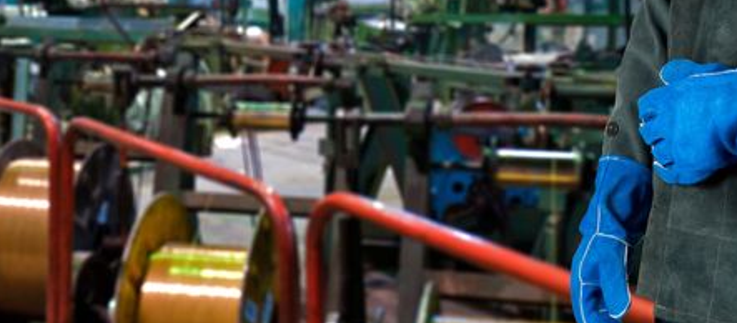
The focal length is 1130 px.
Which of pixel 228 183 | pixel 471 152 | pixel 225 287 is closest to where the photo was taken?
pixel 228 183

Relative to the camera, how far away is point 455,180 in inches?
238

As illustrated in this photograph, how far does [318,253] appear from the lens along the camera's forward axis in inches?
127

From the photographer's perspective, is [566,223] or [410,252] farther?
[566,223]

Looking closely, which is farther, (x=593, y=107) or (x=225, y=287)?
(x=593, y=107)

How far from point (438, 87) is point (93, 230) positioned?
2411 millimetres

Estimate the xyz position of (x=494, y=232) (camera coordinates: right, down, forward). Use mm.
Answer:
(651, 363, 5796)

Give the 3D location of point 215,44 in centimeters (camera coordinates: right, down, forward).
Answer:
(-103, -79, 762)

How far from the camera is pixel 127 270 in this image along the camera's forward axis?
4.32 m

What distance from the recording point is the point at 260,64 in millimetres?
8977

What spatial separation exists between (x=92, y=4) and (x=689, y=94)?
11096 mm

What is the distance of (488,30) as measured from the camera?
14021 millimetres

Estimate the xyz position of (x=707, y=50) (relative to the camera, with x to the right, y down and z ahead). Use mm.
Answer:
(379, -123, 1250)

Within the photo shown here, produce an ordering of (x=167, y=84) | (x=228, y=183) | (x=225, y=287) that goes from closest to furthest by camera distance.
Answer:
(x=228, y=183), (x=225, y=287), (x=167, y=84)

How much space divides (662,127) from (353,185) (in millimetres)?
3229

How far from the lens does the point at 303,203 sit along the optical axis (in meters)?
4.98

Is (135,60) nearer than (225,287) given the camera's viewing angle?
No

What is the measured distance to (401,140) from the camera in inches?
246

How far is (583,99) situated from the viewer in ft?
17.7

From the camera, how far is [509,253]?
2541mm

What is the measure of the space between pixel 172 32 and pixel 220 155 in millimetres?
3911

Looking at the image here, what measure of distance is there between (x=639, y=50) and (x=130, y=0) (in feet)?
34.2

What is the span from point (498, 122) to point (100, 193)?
86.0 inches
